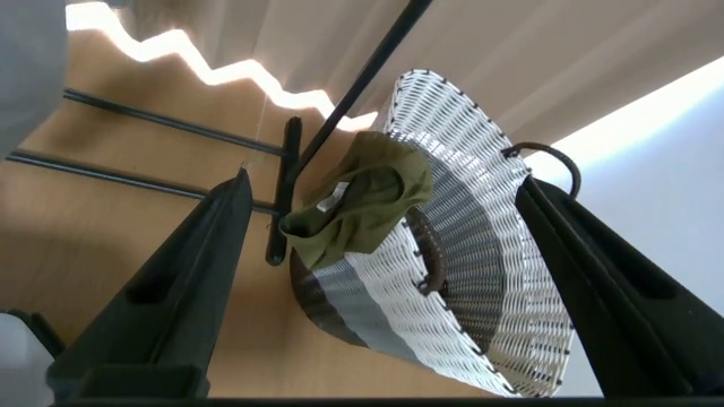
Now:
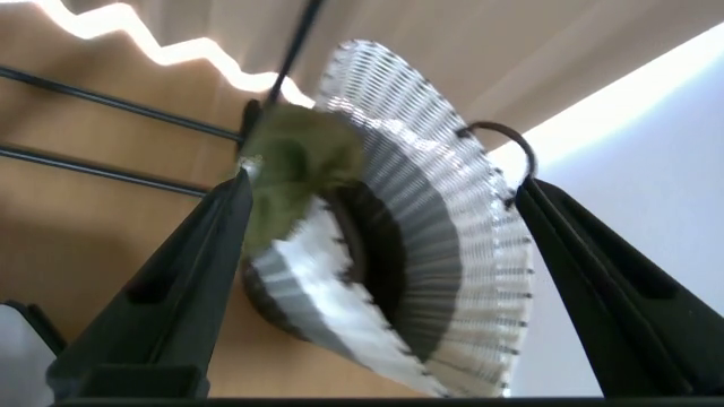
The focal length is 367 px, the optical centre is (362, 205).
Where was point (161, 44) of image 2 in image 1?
[211, 67]
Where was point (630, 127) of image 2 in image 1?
[650, 141]
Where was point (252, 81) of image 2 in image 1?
[294, 100]
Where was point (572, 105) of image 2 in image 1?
[592, 120]
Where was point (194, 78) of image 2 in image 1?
[240, 97]
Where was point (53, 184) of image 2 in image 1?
[120, 201]
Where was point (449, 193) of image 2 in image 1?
[493, 206]
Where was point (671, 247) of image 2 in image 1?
[693, 252]
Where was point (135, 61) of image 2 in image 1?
[188, 83]
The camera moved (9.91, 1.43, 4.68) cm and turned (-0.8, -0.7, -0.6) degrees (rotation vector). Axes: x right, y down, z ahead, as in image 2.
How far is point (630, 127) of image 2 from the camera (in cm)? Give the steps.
Match in image 1: (650, 141)
Lens distortion: small
Without the rotation = (650, 141) rotated by (0.8, 0.7, 0.6) degrees = (659, 138)
Shift in x = 659 - 630 = 29 px
Pixels from centre = 659 - 362 = 297 px
Depth = (focal length * move right - pixels from centre * move ahead) / shift = (367 * 9.91 - 297 * 4.68) / 29 = (3636.97 - 1389.96) / 29 = 2247.01 / 29 = 77.5 cm
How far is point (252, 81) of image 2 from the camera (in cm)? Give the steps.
Match in image 1: (294, 100)
Lens distortion: small
Without the rotation = (294, 100) rotated by (0.8, 0.7, 0.6) degrees = (299, 94)
Shift in x = 299 - 252 = 47 px
Pixels from centre = 299 - 362 = -63 px
Depth = (focal length * move right - pixels from centre * move ahead) / shift = (367 * 9.91 - (-63) * 4.68) / 47 = (3636.97 - (-294.84)) / 47 = 3931.81 / 47 = 83.7 cm
